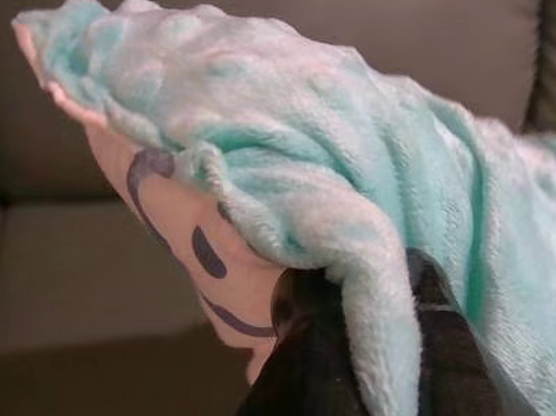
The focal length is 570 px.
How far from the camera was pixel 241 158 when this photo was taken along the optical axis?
0.104 metres

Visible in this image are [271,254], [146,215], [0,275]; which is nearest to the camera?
[271,254]

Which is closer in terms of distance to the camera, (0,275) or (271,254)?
(271,254)

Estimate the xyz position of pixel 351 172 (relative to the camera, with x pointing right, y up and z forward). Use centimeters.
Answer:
(1.4, 0.6, 10.5)

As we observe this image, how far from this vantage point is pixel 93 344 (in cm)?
42.5

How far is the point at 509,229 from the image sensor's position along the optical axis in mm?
121

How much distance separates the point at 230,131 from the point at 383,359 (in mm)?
58

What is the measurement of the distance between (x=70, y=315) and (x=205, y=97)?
0.373m

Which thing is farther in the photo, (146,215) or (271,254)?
(146,215)

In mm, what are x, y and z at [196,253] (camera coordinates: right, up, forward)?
(-16, -9, 113)

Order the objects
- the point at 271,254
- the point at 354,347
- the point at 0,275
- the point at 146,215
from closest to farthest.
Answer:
1. the point at 354,347
2. the point at 271,254
3. the point at 146,215
4. the point at 0,275

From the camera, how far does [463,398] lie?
0.196ft

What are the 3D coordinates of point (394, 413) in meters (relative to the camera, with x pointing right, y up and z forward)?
(0.013, -0.022, 0.059)

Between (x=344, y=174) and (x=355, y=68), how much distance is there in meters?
0.033

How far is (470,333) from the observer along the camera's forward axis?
0.220 feet

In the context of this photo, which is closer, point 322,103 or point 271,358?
point 271,358

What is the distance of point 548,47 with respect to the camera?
562mm

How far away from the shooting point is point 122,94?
134mm

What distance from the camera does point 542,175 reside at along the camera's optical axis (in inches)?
6.76

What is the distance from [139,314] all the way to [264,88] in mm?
360

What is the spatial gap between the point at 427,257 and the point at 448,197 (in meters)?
0.036

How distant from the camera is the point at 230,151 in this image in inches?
4.19

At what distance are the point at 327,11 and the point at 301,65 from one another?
38.4cm
